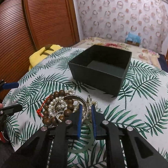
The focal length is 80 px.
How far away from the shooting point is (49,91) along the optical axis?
0.208 meters

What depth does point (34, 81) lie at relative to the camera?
0.844 ft

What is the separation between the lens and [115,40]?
1720mm

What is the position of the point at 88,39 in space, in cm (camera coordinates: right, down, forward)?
(6.5, -78.0, 124.4)

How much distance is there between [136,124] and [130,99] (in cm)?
5.9

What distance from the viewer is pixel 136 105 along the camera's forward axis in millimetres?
138

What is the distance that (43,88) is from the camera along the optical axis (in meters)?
0.221

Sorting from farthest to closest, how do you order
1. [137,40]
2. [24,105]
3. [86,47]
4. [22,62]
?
[137,40], [86,47], [22,62], [24,105]

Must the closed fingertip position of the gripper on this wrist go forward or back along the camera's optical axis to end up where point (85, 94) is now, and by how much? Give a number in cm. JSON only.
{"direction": "forward", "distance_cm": 5.6}

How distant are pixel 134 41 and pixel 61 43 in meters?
1.553

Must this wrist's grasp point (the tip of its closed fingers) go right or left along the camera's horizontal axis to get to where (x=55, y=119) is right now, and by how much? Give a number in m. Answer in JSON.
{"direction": "left", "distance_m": 0.055}

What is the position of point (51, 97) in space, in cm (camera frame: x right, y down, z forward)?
(-7.1, 3.0, 16.4)

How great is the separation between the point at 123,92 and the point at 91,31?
2227 millimetres

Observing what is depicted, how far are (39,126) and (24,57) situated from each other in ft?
2.823

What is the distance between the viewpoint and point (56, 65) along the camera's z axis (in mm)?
299

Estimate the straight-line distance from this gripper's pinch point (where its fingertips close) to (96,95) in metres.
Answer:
0.055

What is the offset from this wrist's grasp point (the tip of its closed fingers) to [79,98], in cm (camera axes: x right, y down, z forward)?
(-1.5, -1.3, 2.4)

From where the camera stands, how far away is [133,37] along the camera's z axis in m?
1.357

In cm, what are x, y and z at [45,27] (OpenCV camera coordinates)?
(-47.4, -69.5, 71.4)

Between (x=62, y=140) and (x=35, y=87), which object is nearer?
(x=62, y=140)

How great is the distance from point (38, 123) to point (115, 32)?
2.159 m

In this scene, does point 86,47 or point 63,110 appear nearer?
point 63,110

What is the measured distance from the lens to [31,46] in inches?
27.46

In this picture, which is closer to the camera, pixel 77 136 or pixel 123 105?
pixel 77 136

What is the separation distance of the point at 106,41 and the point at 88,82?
1283mm

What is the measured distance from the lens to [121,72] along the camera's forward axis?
0.700ft

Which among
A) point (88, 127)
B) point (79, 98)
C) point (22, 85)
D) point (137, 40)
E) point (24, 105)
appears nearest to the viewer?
point (88, 127)
